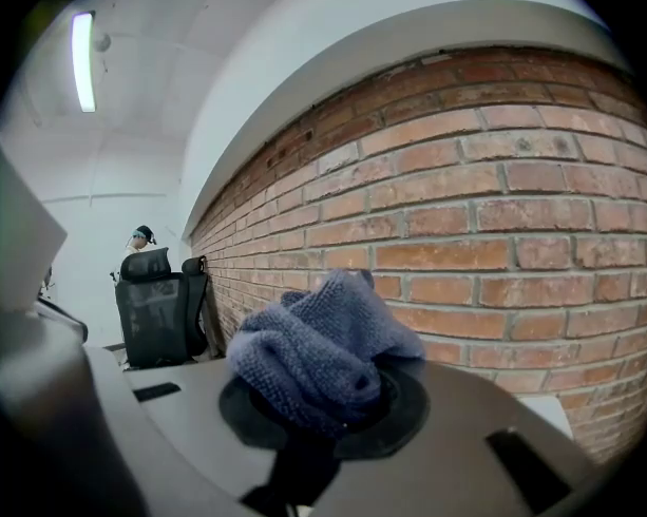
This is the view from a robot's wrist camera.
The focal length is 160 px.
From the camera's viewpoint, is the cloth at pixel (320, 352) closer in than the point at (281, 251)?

Yes

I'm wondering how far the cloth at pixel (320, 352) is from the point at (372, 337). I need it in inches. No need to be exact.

1

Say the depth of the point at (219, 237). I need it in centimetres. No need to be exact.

95

